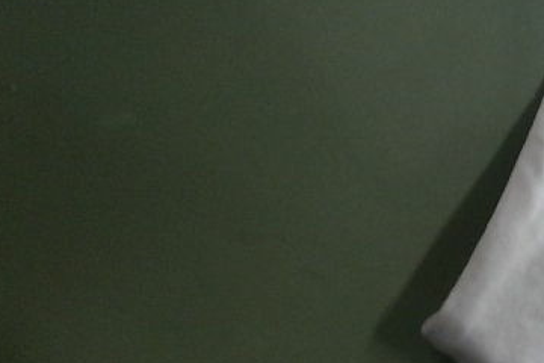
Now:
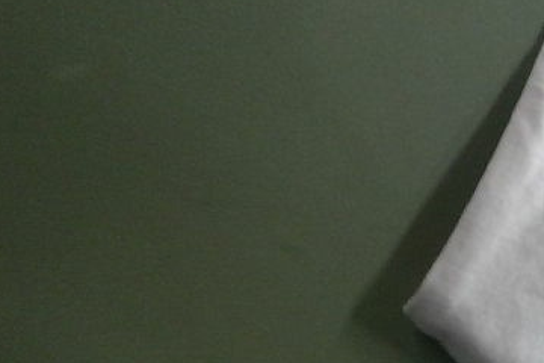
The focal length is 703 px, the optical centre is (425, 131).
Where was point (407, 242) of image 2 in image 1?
[427, 272]
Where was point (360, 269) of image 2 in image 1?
[386, 296]
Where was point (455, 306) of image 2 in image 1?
[469, 330]
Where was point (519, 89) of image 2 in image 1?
[524, 137]
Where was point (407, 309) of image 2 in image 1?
[425, 331]
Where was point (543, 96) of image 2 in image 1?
out of view
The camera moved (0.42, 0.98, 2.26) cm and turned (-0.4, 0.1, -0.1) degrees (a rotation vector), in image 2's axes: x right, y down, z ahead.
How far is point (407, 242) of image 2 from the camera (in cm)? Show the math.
In image 1: (427, 272)
Lens distortion: small
With the camera's turn undone = (427, 272) rotated by (0.4, -0.1, 0.1) degrees = (426, 267)
Disparity in y = 267 - 242 = 25 px
Pixels from centre = 267 - 131 = 136 px
Depth = (focal length · move down - pixels from centre · move ahead) / disparity = (703 · 0.98 - 136 · 2.26) / 25 = (688.94 - 307.36) / 25 = 381.58 / 25 = 15.3 cm
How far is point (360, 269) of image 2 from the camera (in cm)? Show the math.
In image 1: (386, 296)
Lens distortion: small
With the camera's turn undone = (386, 296) rotated by (0.4, -0.1, 0.1) degrees = (385, 291)
Disparity in x = 385 - 360 = 25 px
Pixels from centre = 385 - 425 = -40 px
Depth = (focal length · move right - pixels from centre · move ahead) / disparity = (703 · 0.42 - (-40) · 2.26) / 25 = (295.26 - (-90.4)) / 25 = 385.66 / 25 = 15.4 cm
